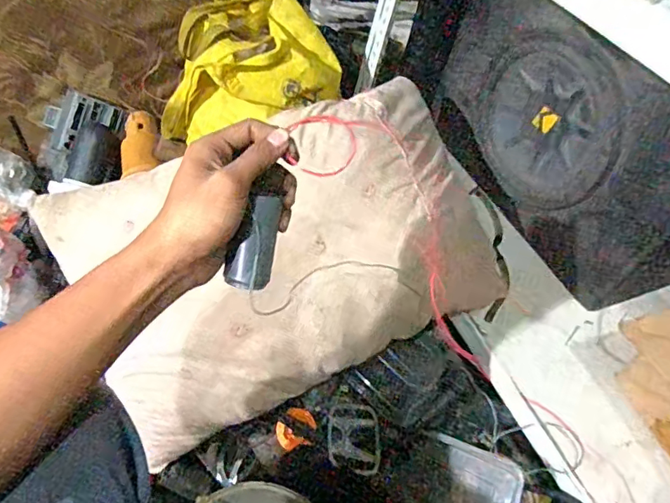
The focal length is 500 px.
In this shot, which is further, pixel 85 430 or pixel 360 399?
pixel 360 399

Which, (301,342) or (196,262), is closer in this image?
(196,262)

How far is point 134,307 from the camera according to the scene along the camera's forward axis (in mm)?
316

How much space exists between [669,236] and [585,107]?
19.7cm

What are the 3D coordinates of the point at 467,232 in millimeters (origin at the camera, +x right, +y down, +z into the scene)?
(175, -27, 713)

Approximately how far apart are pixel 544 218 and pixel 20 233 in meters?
0.877

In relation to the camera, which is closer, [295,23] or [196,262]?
[196,262]

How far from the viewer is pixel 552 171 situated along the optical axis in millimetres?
814

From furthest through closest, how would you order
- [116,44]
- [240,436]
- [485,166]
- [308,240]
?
[485,166] > [116,44] > [240,436] > [308,240]

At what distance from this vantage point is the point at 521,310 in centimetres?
80.8

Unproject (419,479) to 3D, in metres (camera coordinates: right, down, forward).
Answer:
(0.108, 0.305, 0.706)

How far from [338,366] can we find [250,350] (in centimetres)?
12.2

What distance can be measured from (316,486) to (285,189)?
488 mm

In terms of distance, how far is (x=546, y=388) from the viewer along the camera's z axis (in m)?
0.740

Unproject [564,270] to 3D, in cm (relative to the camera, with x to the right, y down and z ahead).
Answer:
(35.1, 2.9, 84.4)

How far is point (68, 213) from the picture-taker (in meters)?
0.616

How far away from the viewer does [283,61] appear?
0.676 m

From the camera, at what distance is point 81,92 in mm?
802

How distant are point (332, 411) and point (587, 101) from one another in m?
0.551

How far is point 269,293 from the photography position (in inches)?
22.63

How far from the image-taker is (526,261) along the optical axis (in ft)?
2.811

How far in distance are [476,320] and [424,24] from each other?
18.88 inches

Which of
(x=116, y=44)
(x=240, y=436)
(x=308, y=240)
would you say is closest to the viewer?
(x=308, y=240)
